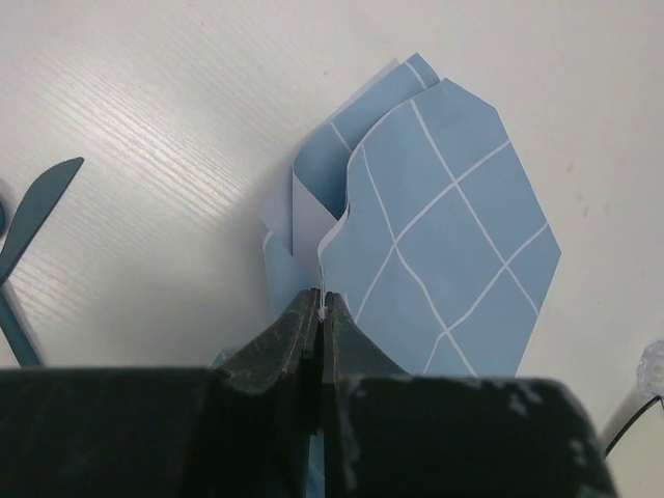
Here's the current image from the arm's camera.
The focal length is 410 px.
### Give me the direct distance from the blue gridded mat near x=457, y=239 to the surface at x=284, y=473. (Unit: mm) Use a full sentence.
The blue gridded mat near x=457, y=239 and the surface at x=284, y=473 are 277 mm apart.

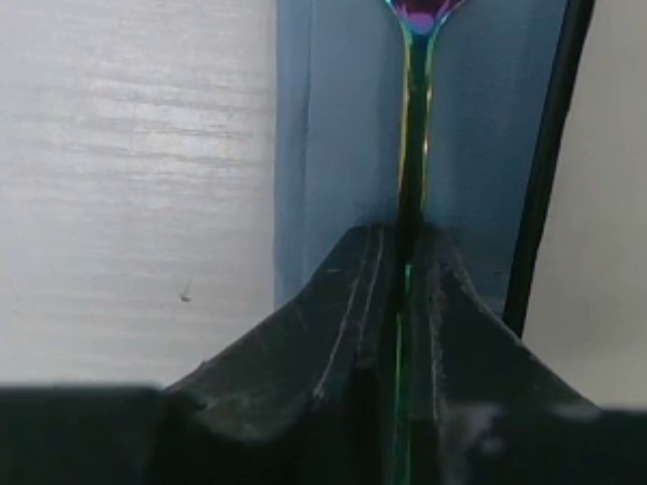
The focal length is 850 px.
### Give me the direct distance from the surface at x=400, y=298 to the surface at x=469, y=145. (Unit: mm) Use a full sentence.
The surface at x=400, y=298 and the surface at x=469, y=145 are 35 mm apart.

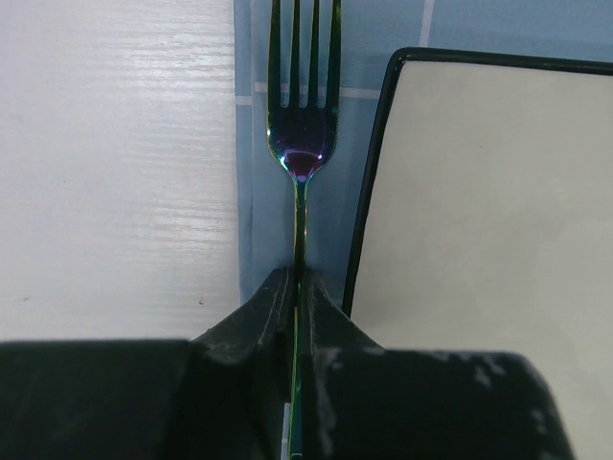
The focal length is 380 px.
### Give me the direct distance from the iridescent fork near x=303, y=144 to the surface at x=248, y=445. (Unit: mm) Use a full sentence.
The iridescent fork near x=303, y=144 and the surface at x=248, y=445 are 88 mm apart.

